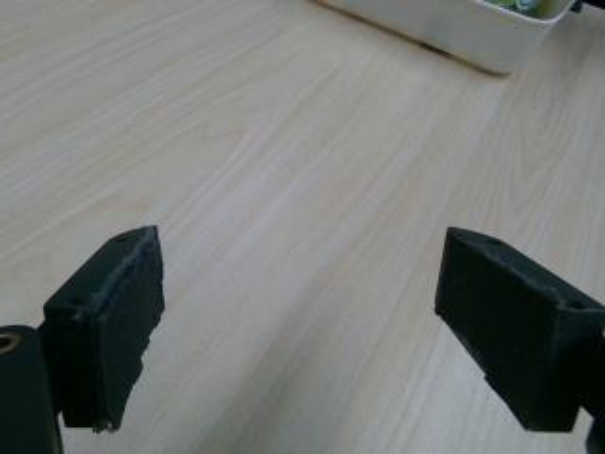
<question>How far apart are the spot at (333, 195) and the spot at (301, 279) in real space, point to point?
A. 6.0 centimeters
B. 2.8 centimeters</question>
<answer>A.</answer>
<question>What's the depth of the spot at (301, 279) in this frame?
A. 43.6 centimeters
B. 9.6 centimeters
C. 20.4 centimeters
D. 4.5 centimeters</question>
<answer>C.</answer>
<question>Identify whichever of the spot at (155, 354) and the spot at (592, 220) lies farther from the camera.
A. the spot at (592, 220)
B. the spot at (155, 354)</question>
<answer>A.</answer>
<question>distance the spot at (155, 354) and the spot at (592, 220)
A. 18.5 centimeters
B. 8.9 centimeters
C. 26.7 centimeters
D. 12.9 centimeters</question>
<answer>C.</answer>
<question>Which one is less deep in the scene, the spot at (97, 176) or the spot at (146, 239)?
A. the spot at (146, 239)
B. the spot at (97, 176)</question>
<answer>A.</answer>
<question>Could you estimate how far the spot at (333, 195) is from the camera?
A. 62.0 centimeters
B. 15.1 centimeters
C. 24.1 centimeters
D. 38.7 centimeters</question>
<answer>C.</answer>
